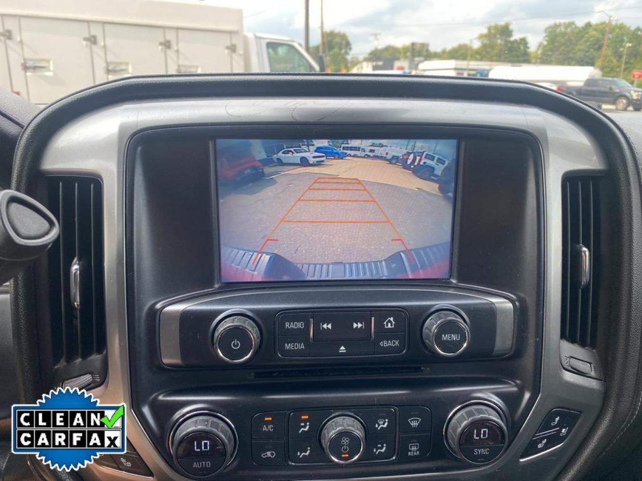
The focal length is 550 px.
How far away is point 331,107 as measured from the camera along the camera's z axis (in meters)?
1.53

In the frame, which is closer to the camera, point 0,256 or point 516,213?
point 0,256

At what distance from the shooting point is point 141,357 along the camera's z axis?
160cm

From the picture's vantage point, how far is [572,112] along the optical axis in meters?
1.66

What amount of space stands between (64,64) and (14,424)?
6.82 meters

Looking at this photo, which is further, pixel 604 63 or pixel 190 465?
pixel 604 63

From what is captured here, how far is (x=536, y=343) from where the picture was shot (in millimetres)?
1694

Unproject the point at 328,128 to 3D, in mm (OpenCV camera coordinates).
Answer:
(22, -315, 1539)

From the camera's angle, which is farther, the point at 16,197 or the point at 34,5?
the point at 34,5

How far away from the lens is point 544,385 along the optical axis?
171cm

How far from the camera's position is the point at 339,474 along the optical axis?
171 cm

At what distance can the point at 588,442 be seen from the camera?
5.86 feet

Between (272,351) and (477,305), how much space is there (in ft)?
2.10

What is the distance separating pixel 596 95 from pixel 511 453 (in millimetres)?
1963

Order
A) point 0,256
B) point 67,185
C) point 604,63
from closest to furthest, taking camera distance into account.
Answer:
point 0,256, point 67,185, point 604,63

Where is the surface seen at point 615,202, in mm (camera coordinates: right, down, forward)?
(896, -115, 1668)

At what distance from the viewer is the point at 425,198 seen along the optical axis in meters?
1.69

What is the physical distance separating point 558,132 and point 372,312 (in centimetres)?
77

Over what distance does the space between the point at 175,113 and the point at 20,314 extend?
2.42ft

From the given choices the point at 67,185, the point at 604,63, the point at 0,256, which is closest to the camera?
the point at 0,256

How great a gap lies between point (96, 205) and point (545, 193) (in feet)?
4.27

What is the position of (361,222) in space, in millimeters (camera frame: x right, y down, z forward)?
(124, -54, 1682)

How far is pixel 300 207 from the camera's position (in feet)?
5.40
